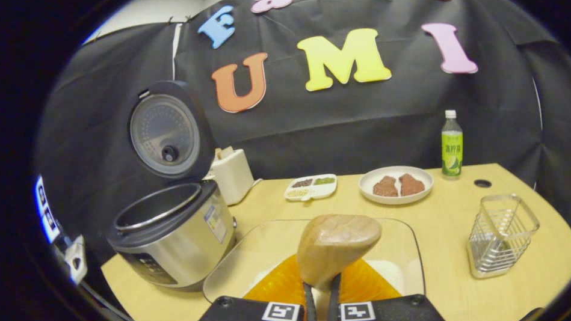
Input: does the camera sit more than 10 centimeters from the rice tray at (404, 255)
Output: yes
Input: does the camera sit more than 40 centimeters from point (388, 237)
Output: no
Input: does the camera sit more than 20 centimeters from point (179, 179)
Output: yes
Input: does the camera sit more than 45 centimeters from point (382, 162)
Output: yes
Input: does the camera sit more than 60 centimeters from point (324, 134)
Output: yes
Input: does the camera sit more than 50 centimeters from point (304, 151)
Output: yes
